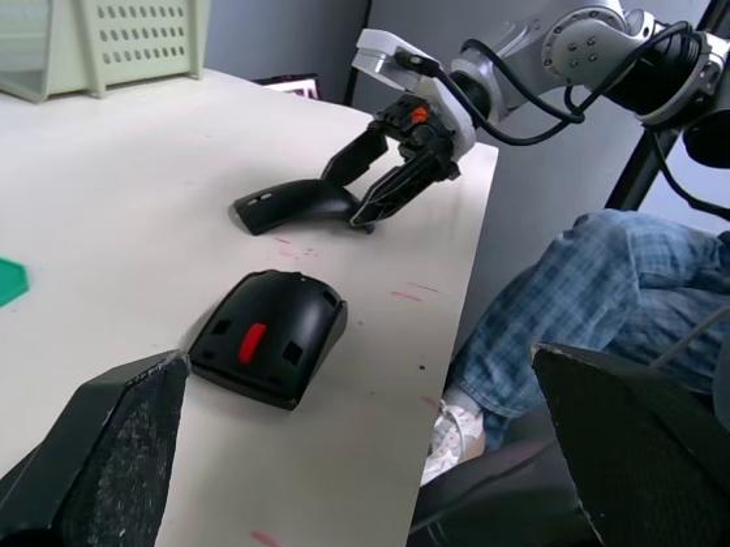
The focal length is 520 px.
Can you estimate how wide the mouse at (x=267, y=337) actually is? about 5.7 centimetres
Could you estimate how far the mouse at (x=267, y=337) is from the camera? about 23.2 centimetres
